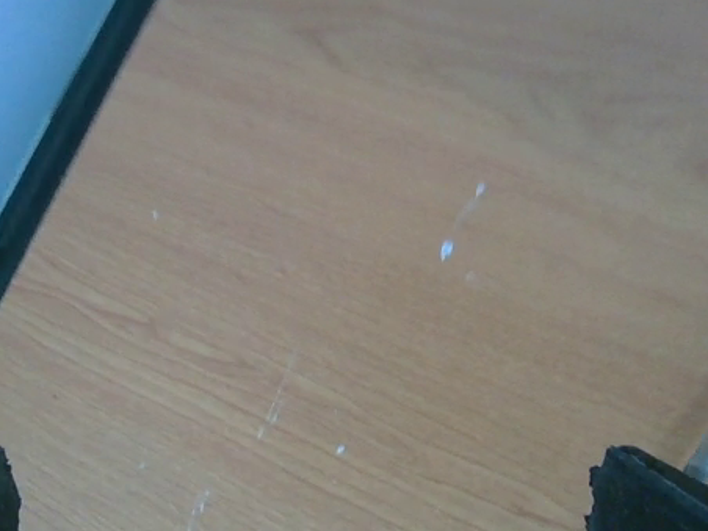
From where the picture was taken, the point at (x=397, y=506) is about 0.282 meters away.
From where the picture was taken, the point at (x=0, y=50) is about 0.370 meters away.
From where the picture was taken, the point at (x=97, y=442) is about 0.314 meters away.
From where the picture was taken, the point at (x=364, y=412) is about 0.293 meters away.
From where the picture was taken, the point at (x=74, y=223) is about 0.346 meters away.
